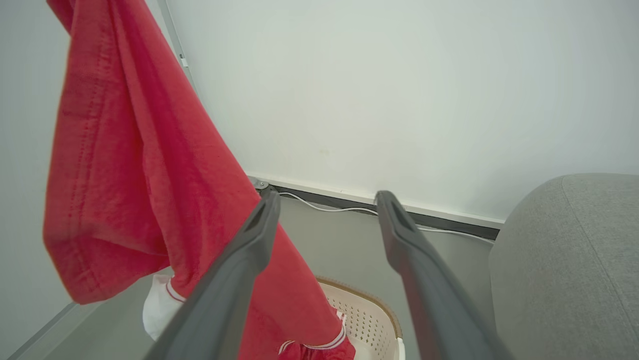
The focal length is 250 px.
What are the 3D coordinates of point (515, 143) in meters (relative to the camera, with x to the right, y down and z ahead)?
(0.401, -0.072, 0.494)

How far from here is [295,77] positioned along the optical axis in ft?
1.997

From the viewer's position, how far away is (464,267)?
1.876 feet

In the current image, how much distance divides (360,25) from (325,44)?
0.085 m

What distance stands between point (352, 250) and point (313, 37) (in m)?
0.517

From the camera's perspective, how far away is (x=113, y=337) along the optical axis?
1.694 feet

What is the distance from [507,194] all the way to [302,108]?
53.4cm

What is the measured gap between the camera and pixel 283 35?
0.560m

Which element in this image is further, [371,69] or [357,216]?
[357,216]

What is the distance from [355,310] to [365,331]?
46mm

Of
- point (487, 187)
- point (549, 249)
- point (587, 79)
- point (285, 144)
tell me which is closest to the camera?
point (549, 249)

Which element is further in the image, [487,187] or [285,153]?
[285,153]

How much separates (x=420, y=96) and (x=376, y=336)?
46.8 cm

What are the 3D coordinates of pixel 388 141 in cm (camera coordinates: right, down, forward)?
(17.0, -9.2, 60.7)

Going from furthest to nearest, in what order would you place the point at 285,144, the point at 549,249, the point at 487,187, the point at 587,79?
1. the point at 285,144
2. the point at 487,187
3. the point at 587,79
4. the point at 549,249

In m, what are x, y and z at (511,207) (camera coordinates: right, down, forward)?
(0.454, 0.068, 0.572)

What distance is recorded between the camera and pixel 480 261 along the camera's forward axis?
57.8 cm

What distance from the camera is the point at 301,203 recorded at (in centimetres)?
81.8

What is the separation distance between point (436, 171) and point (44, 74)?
33.04 inches

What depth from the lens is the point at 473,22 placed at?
0.414 m

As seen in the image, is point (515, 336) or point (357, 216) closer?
point (515, 336)

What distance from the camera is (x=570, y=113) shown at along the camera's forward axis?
42.8 centimetres

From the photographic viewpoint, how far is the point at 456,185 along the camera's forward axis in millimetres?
600
